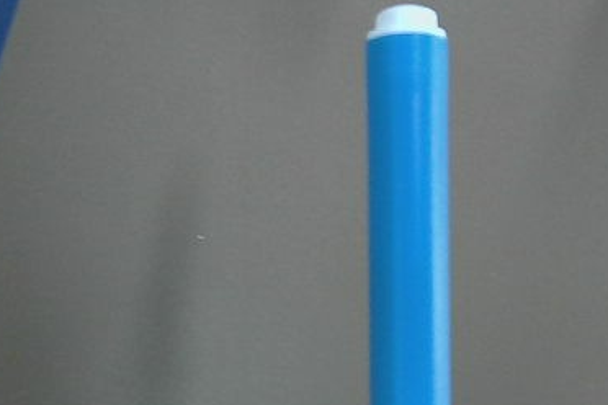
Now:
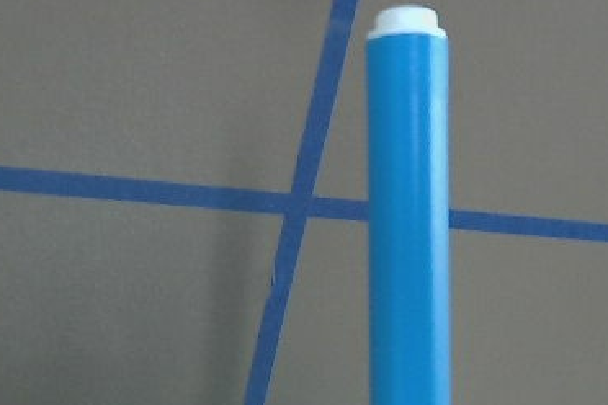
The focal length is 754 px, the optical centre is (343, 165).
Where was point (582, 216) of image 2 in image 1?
out of view
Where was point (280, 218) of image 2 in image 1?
out of view
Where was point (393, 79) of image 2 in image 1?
moved
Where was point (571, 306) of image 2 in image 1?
out of view
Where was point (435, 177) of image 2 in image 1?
moved
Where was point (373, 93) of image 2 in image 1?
moved
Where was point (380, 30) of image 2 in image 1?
moved
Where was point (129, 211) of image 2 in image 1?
out of view
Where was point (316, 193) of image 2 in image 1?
out of view
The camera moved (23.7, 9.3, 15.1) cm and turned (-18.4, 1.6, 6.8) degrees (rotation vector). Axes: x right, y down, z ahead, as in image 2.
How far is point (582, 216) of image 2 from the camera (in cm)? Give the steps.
In image 1: out of view, so can't triangulate
Depth ≈ 37.0 cm
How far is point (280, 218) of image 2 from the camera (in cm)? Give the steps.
In image 1: out of view, so can't triangulate
Depth ≈ 32.6 cm
